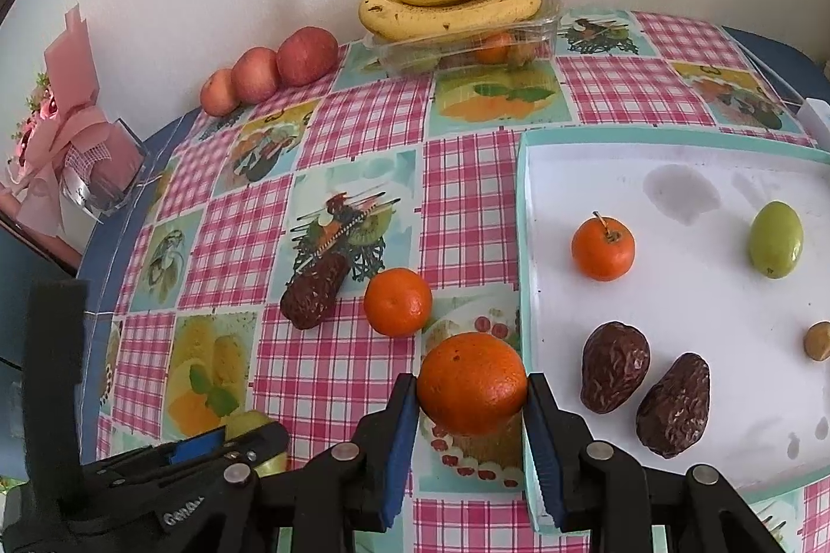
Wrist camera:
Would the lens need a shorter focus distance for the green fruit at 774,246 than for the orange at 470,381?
No
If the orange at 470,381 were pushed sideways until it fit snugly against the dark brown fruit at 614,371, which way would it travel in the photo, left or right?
Right
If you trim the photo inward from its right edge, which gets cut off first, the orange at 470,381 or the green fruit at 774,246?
The green fruit
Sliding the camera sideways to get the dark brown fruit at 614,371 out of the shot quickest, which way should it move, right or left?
Left
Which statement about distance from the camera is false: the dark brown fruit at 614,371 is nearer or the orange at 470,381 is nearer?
The dark brown fruit is nearer
